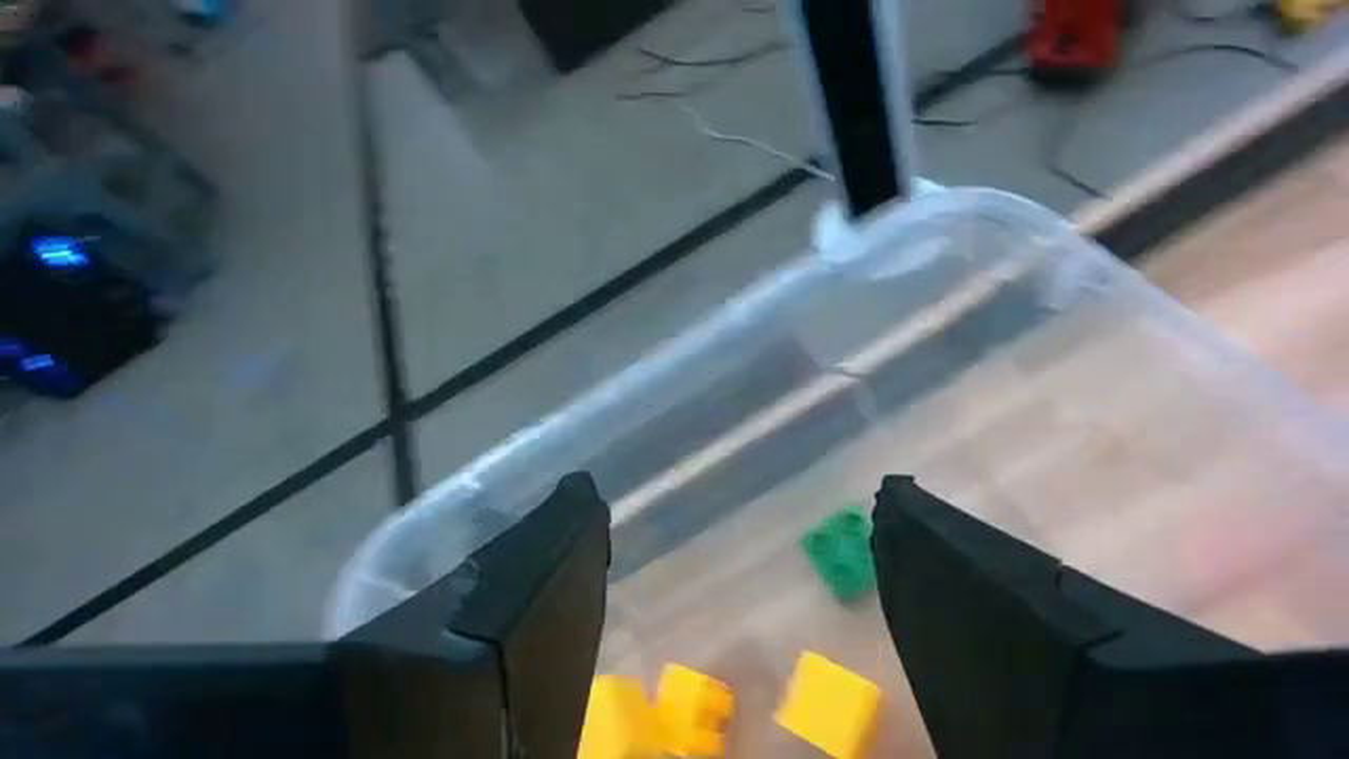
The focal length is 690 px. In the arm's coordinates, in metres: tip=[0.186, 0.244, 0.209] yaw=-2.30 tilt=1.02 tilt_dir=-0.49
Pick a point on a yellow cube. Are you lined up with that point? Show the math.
Yellow cube: pixel (831, 707)
Going straight down, the gripper lands at: (897, 730)
Offset right in the image ≈ -0.020 m
Offset up in the image ≈ 0.005 m
Image right, in the arm's axes = (cos(yaw), sin(yaw)) = (cos(-2.30), sin(-2.30)) = (-0.666, -0.746)
Image up, in the arm's axes = (-sin(yaw), cos(yaw)) = (0.746, -0.666)
Move = offset right * image right + offset up * image up = -0.020 * (-0.666, -0.746) + 0.005 * (0.746, -0.666) = (0.017, 0.012) m
Target = tip + move = (0.186, 0.244) + (0.017, 0.012) = (0.203, 0.256) m
Length of the move = sqrt(0.017^2 + 0.012^2) = 0.021 m
Lined up (within 0.02 m)? 0.021 >= 0.02, so no
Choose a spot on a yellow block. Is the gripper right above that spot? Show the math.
Yellow block: pixel (696, 703)
Going straight down, the gripper lands at: (897, 730)
Offset right in the image ≈ -0.079 m
Offset up in the image ≈ 0.012 m
Image right, in the arm's axes = (cos(yaw), sin(yaw)) = (cos(-2.30), sin(-2.30)) = (-0.666, -0.746)
Image up, in the arm's axes = (-sin(yaw), cos(yaw)) = (0.746, -0.666)
Move = offset right * image right + offset up * image up = -0.079 * (-0.666, -0.746) + 0.012 * (0.746, -0.666) = (0.062, 0.051) m
Target = tip + move = (0.186, 0.244) + (0.062, 0.051) = (0.248, 0.295) m
Length of the move = sqrt(0.062^2 + 0.051^2) = 0.080 m
Lined up (within 0.02 m)? 0.080 >= 0.02, so no
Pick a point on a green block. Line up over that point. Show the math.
Green block: pixel (835, 545)
Going straight down, the gripper lands at: (897, 730)
Offset right in the image ≈ -0.013 m
Offset up in the image ≈ 0.076 m
Image right, in the arm's axes = (cos(yaw), sin(yaw)) = (cos(-2.30), sin(-2.30)) = (-0.666, -0.746)
Image up, in the arm's axes = (-sin(yaw), cos(yaw)) = (0.746, -0.666)
Move = offset right * image right + offset up * image up = -0.013 * (-0.666, -0.746) + 0.076 * (0.746, -0.666) = (0.065, -0.041) m
Target = tip + move = (0.186, 0.244) + (0.065, -0.041) = (0.251, 0.203) m
Length of the move = sqrt(0.065^2 + (-0.041)^2) = 0.077 m
Already lined up (within 0.02 m)? 0.077 >= 0.02, so no
